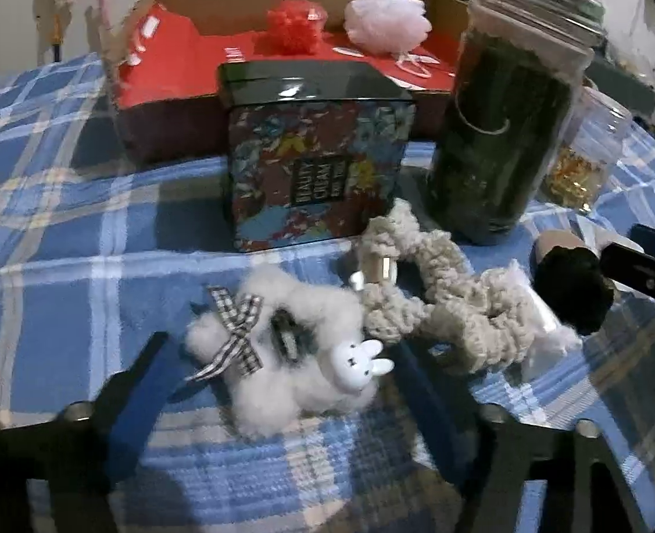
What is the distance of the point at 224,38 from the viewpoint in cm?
32.7

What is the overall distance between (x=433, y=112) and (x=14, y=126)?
0.32 m

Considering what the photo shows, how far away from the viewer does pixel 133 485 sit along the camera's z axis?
0.269ft

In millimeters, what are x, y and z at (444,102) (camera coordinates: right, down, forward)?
(72, -95, 189)

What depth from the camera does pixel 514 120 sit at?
120 mm

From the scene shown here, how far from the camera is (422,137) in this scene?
0.21 meters

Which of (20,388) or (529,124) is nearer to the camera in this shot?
(20,388)

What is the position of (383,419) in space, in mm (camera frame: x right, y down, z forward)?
(20, 50, 110)

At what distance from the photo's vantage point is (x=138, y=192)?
0.16 m

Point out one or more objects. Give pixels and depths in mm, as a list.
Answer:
- patterned tin [317, 154]: 120 mm
- white loofah [386, 20]: 298 mm
- beige scrunchie [450, 305]: 112 mm
- red loofah [293, 26]: 268 mm
- red-lined cardboard box [171, 67]: 215 mm
- tall dark-filled jar [503, 125]: 124 mm

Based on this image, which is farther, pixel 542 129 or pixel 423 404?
pixel 542 129

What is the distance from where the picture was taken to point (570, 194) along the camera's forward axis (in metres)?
0.20

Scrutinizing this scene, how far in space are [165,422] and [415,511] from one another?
0.273 feet

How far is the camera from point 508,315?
113mm

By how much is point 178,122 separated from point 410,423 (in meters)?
0.17

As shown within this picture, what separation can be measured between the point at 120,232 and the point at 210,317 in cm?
6.7

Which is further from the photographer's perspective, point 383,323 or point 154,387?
point 383,323

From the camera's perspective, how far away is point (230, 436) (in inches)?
3.91
